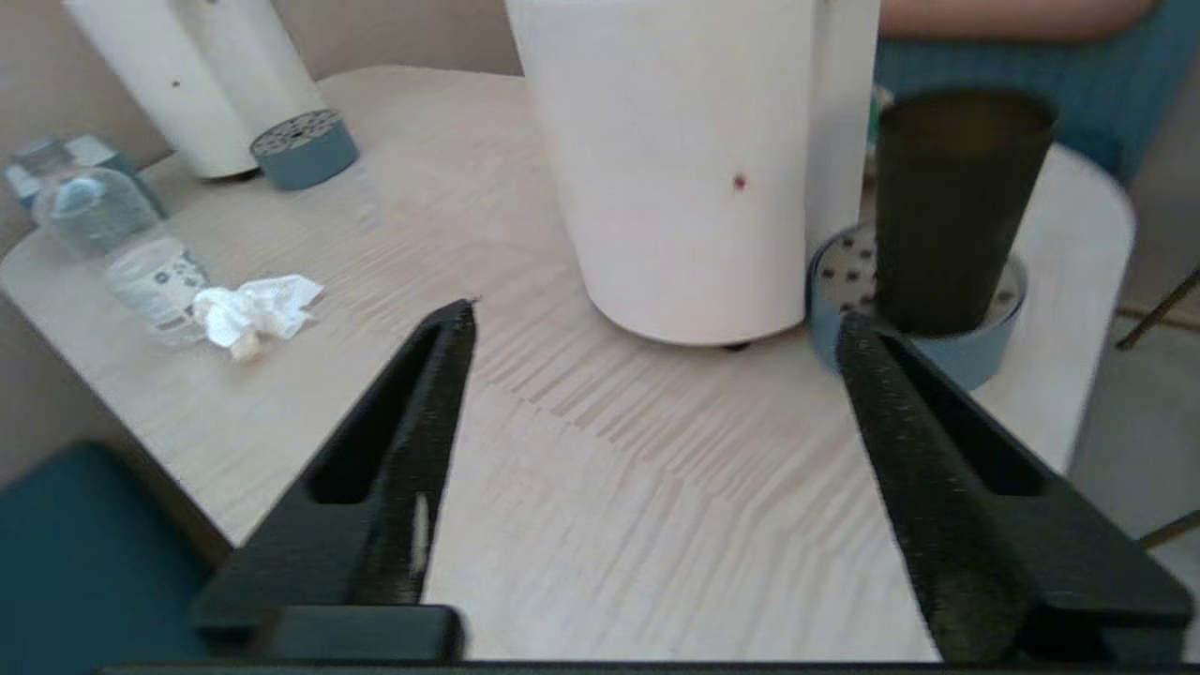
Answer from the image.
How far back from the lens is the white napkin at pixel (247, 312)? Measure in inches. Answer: 21.7 inches
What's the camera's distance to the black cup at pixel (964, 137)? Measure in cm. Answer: 32.4 centimetres
